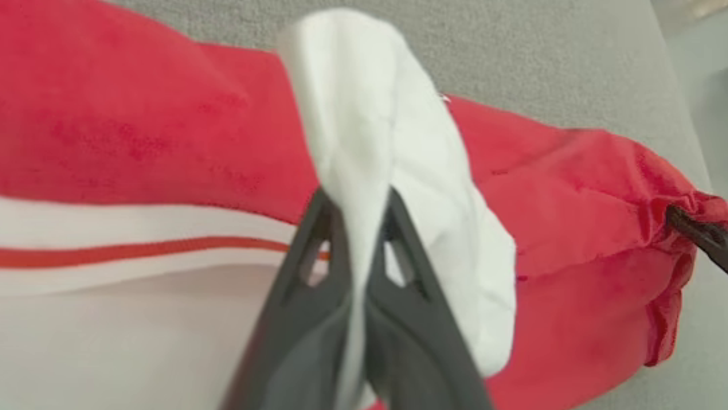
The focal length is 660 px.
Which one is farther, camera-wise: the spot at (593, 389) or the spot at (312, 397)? spot at (593, 389)
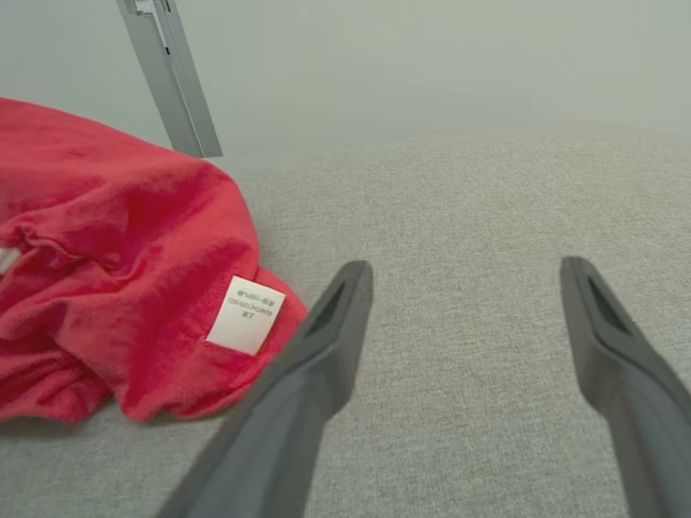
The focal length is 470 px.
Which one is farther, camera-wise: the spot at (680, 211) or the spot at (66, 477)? spot at (680, 211)
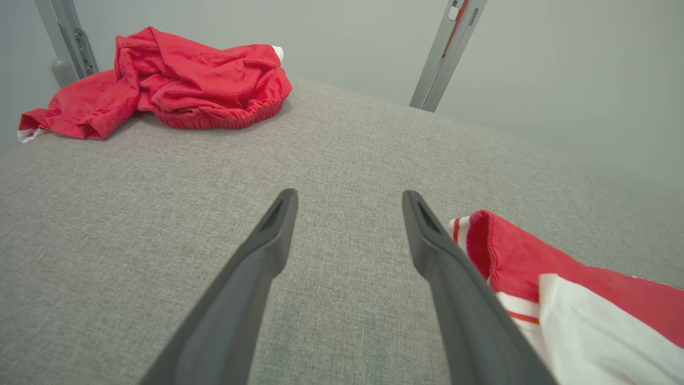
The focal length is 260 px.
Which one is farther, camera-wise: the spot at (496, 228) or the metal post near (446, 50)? metal post near (446, 50)
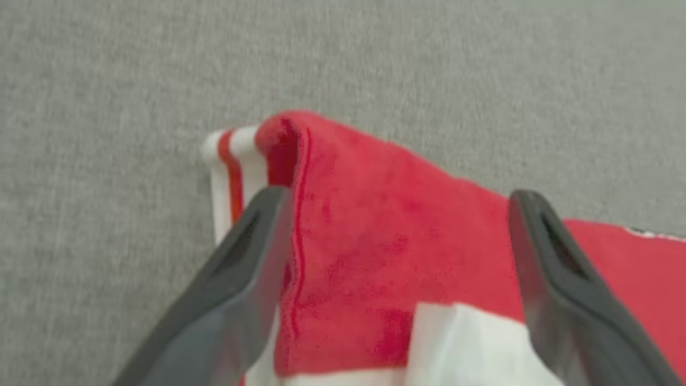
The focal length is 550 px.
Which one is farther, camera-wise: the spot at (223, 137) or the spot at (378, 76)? spot at (378, 76)
